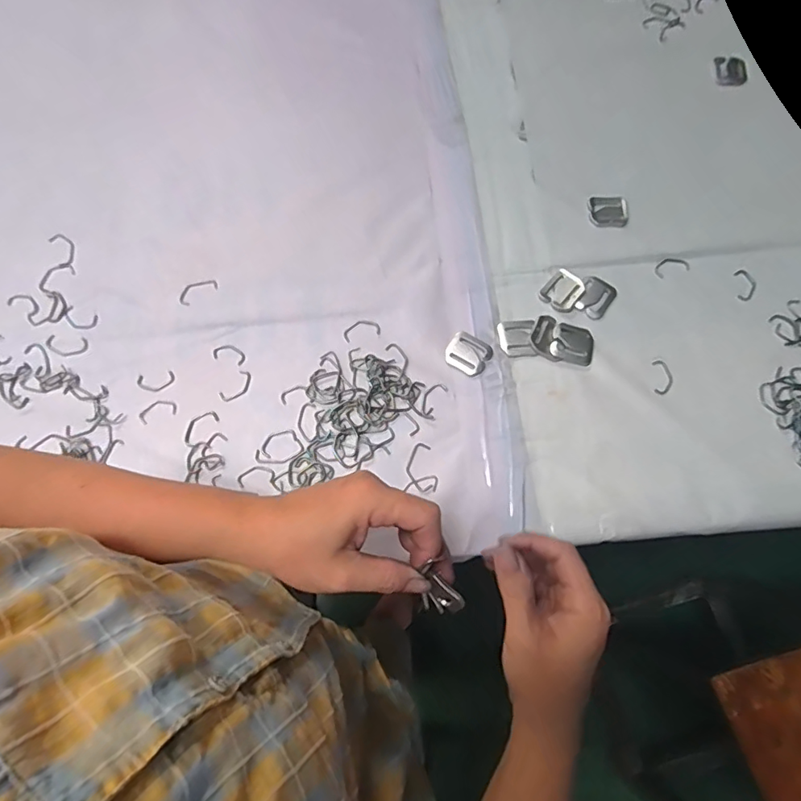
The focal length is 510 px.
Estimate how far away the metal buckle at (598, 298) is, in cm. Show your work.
Opposite edges: (608, 283), (586, 316)
Real size ≈ 3.8 cm
Size in the image = √((608 − 586)² + (316 − 283)²) = 40 px
Depth = focal length × real size ÷ size in the image = 510 × 3.8 ÷ 40 = 48.5 cm
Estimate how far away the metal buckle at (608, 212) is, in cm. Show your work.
Opposite edges: (588, 212), (628, 212)
Real size ≈ 4.1 cm
Size in the image = 628 − 588 = 40 px
Depth = focal length × real size ÷ size in the image = 510 × 4.1 ÷ 40 = 52.3 cm
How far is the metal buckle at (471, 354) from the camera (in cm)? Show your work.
Opposite edges: (447, 344), (485, 366)
Real size ≈ 4.1 cm
Size in the image = √((485 − 447)² + (366 − 344)²) = 44 px
Depth = focal length × real size ÷ size in the image = 510 × 4.1 ÷ 44 = 47.5 cm
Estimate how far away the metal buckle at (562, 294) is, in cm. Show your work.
Opposite edges: (576, 275), (552, 308)
Real size ≈ 4.0 cm
Size in the image = √((576 − 552)² + (308 − 275)²) = 41 px
Depth = focal length × real size ÷ size in the image = 510 × 4.0 ÷ 41 = 49.8 cm
